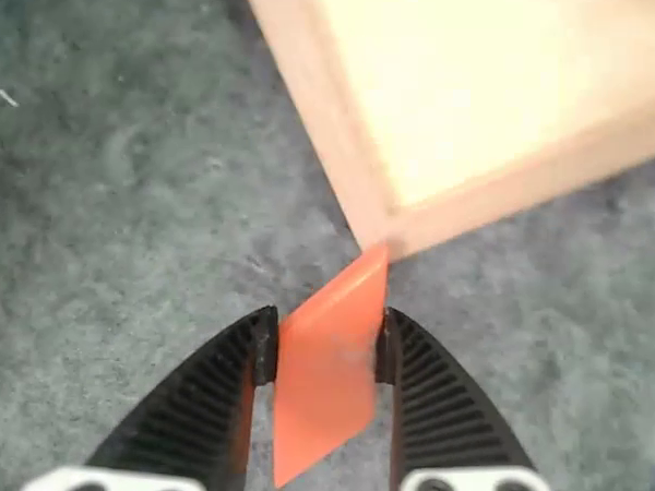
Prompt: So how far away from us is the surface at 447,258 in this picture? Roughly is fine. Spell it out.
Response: Thirteen centimetres

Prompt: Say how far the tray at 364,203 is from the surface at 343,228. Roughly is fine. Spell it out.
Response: One centimetre

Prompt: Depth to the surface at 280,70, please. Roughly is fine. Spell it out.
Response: Eleven centimetres

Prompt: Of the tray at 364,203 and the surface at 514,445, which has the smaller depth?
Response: The surface at 514,445

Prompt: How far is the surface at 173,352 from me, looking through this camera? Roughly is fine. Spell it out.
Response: Fourteen centimetres

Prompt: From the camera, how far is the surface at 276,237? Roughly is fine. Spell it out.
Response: Thirteen centimetres

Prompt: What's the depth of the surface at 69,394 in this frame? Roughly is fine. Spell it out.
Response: Fifteen centimetres

